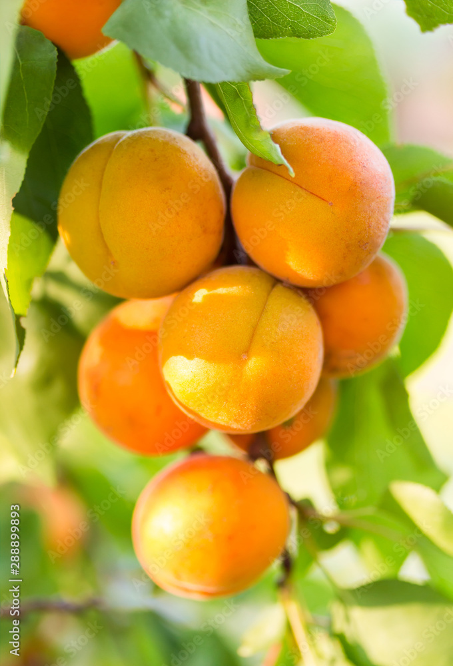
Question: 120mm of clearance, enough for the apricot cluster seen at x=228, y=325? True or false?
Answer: true

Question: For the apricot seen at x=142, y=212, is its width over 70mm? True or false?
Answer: false

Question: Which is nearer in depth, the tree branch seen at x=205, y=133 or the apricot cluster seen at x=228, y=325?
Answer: The apricot cluster is the nearer one.

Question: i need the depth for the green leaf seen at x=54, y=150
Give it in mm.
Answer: 262mm or so.

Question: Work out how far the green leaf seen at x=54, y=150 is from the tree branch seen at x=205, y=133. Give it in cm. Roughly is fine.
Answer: About 4cm apart.

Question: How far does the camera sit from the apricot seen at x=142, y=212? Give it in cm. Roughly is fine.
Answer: About 24cm from the camera.

